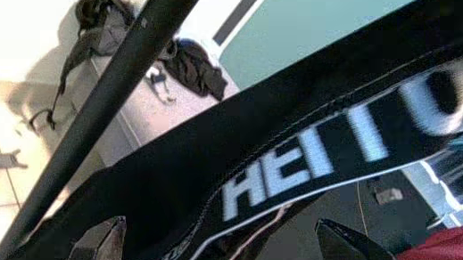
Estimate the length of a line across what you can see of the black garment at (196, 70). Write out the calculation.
Actual size ≈ 16.5 cm
Edge pixels: (176, 52), (223, 93)
Apparent size = √((223 - 176)² + (93 - 52)²) = 62 px
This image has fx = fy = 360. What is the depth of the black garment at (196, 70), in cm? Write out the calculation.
Distance = focal length × actual size / apparent size = 360 × 16.5 / 62 = 95.8 cm
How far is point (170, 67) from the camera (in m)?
0.884
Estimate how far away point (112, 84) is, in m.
0.157
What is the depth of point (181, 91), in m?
0.873
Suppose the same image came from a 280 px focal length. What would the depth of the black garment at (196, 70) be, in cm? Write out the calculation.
Distance = focal length × actual size / apparent size = 280 × 16.5 / 62 = 74.5 cm
